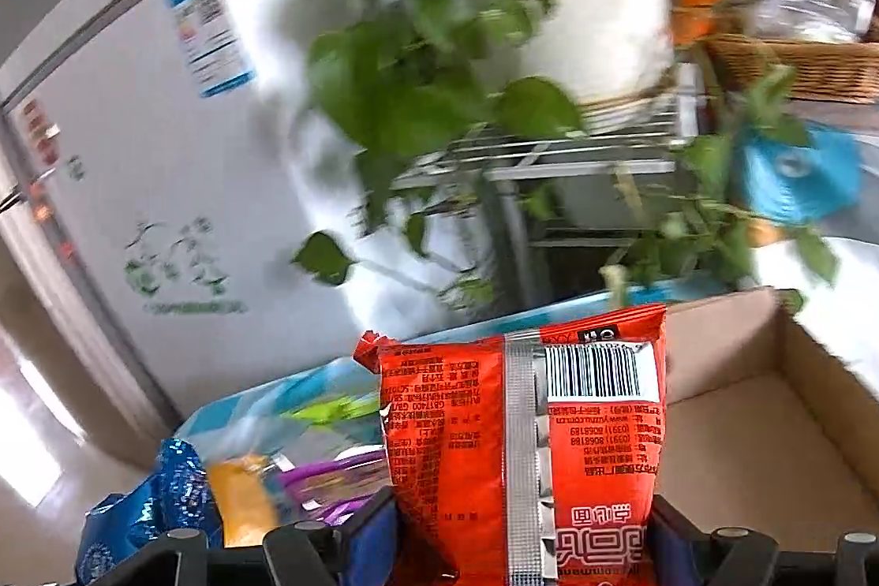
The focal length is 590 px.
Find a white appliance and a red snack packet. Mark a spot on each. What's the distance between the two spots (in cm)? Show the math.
White appliance: pixel (182, 157), depth: about 47.1 cm
Red snack packet: pixel (524, 446), depth: about 12.5 cm
Difference across the image: about 38.1 cm
Depth difference = 47.1 - 12.5 = 34.6 cm
Total distance = sqrt(difference across the image^2 + depth difference^2) = sqrt(38.1^2 + 34.6^2) = 51.5 cm
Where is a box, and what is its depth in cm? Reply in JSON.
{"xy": [778, 446], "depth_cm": 34.7}
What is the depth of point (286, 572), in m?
0.07
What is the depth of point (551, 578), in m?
0.12
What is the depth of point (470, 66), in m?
0.38
